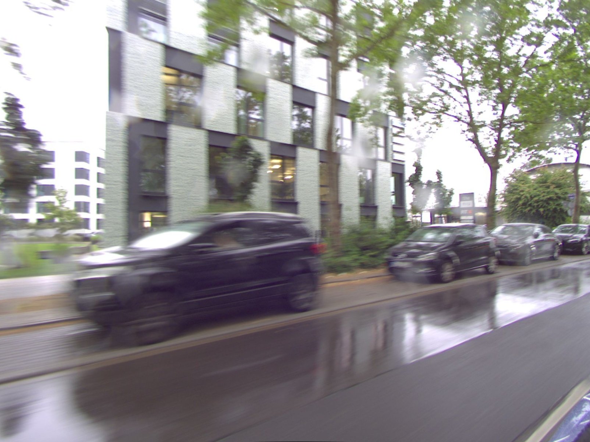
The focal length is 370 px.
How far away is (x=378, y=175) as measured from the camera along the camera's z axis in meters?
28.6

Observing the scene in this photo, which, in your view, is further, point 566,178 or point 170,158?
point 566,178

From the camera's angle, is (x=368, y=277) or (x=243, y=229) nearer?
(x=243, y=229)

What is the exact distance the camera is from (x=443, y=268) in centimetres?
885

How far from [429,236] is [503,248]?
340 centimetres

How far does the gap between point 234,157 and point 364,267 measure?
8.61 metres

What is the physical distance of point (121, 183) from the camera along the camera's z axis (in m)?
16.8

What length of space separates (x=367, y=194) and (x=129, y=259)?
2500 centimetres

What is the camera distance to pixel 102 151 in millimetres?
16326

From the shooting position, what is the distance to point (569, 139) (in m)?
20.8

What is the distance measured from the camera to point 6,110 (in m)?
11.8

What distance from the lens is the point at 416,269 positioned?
886 centimetres

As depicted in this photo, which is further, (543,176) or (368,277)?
(543,176)

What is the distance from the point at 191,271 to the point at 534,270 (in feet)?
36.6

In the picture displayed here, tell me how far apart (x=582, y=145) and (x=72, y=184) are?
75.4 m

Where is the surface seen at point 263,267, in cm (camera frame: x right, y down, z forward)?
(-47, 67, 554)

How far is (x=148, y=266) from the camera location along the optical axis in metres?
4.62

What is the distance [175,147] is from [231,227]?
1401 cm

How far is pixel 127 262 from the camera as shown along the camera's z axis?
452 cm

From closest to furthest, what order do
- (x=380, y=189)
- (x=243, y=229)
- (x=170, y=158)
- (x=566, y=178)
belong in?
(x=243, y=229) < (x=170, y=158) < (x=380, y=189) < (x=566, y=178)

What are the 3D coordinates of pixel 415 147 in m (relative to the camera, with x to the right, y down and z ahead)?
(5.56, -3.27, 16.75)

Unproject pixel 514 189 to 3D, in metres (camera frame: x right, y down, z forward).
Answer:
(26.97, -3.70, 44.43)

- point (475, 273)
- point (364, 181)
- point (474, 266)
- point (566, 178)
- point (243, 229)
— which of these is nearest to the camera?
point (243, 229)
